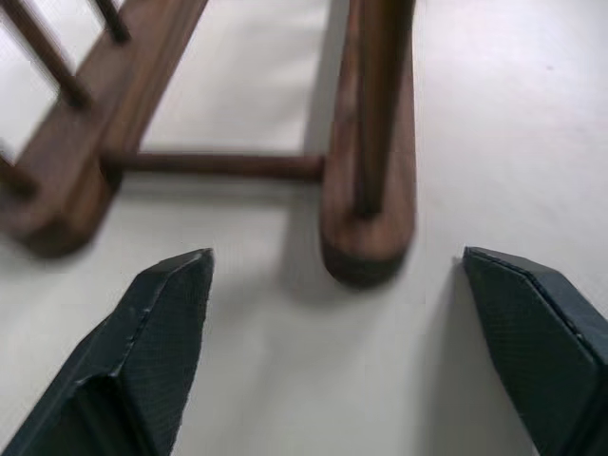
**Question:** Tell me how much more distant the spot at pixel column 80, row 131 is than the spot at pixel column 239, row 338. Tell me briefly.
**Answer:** Roughly 2.6 cm.

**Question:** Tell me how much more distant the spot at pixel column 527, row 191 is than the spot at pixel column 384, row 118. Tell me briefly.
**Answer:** Roughly 4.8 cm.

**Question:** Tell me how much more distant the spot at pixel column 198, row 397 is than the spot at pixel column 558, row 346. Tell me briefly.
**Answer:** Roughly 2.4 cm.

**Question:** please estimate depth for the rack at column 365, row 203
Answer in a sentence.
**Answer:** The depth is 8.9 cm.

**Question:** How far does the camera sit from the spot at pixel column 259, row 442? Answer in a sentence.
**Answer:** I'd estimate 8.3 cm.

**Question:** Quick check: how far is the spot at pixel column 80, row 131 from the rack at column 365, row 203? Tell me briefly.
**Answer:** Close to 9.6 cm.

